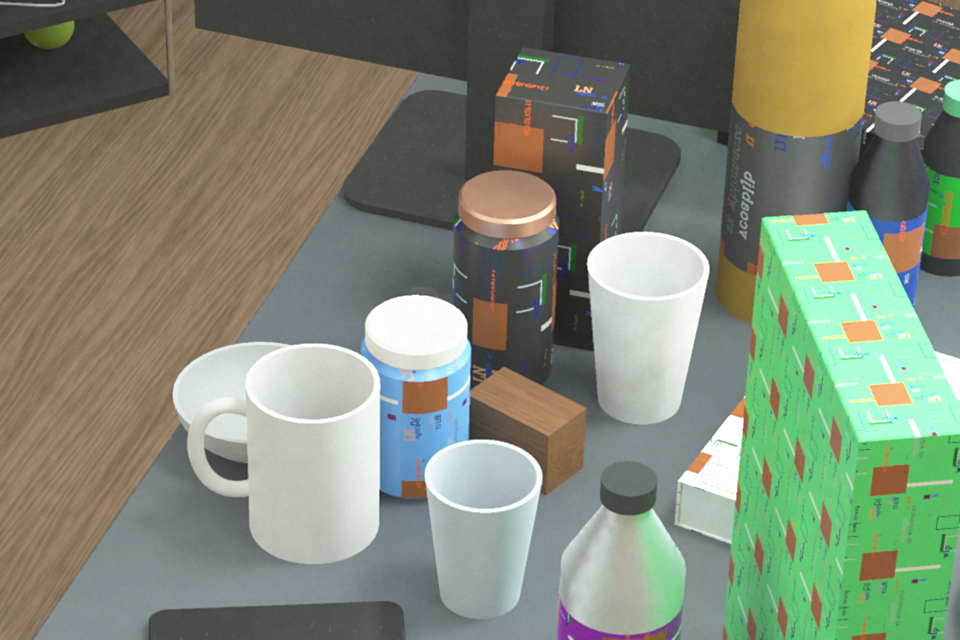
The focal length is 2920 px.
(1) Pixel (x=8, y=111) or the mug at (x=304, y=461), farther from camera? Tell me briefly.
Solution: Pixel (x=8, y=111) sits farther back.
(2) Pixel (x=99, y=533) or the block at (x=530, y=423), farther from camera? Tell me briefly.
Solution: Pixel (x=99, y=533) sits farther back.
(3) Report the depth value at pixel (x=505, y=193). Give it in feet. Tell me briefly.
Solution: It's 6.1 feet away.
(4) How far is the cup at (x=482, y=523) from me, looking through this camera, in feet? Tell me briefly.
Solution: Depth: 5.6 feet.
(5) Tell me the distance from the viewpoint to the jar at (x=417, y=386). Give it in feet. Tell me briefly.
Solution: The jar at (x=417, y=386) sits about 5.8 feet away.
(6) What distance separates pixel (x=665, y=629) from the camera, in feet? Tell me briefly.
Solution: It's 5.2 feet away.
